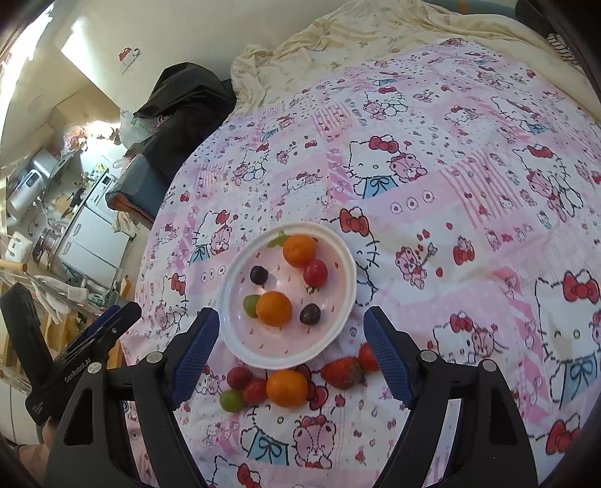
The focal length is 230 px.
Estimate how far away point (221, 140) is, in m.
0.634
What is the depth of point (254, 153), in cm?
52.4
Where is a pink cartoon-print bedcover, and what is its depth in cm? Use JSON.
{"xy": [451, 225], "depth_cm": 21.1}
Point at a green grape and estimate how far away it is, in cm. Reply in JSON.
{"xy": [231, 400], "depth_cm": 22.9}
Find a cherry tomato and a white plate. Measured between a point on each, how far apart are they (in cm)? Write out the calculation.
Cherry tomato: at (314, 273), depth: about 27.2 cm
White plate: at (233, 338), depth: about 28.2 cm
Gap in the image plane: about 13.6 cm
Depth gap = 28.2 - 27.2 = 1.0 cm
Straight-line distance = sqrt(gap in the image plane^2 + depth gap^2) = sqrt(13.6^2 + 1.0^2) = 13.6 cm
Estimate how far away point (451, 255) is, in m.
0.204
